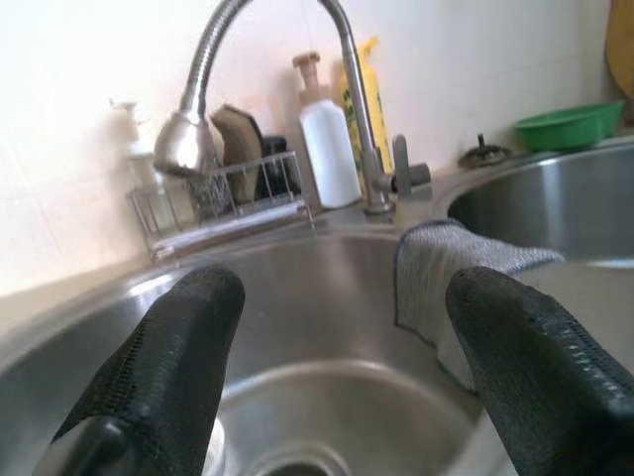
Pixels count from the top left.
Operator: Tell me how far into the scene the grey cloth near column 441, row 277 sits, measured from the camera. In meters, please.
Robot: 0.317
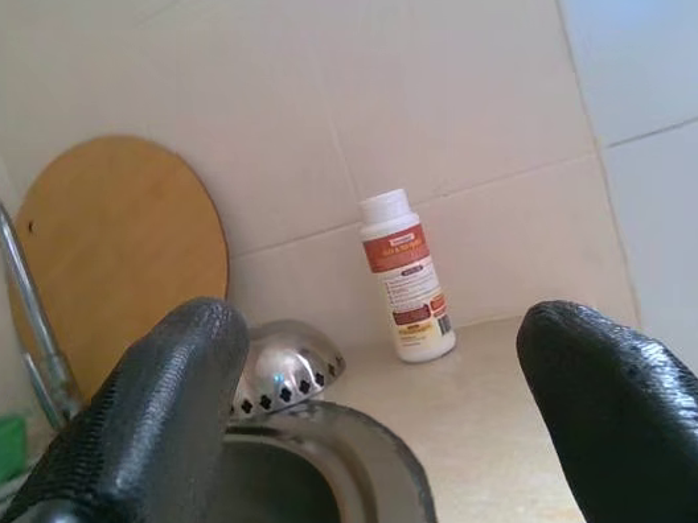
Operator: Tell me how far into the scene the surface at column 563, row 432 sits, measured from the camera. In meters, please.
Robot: 0.088
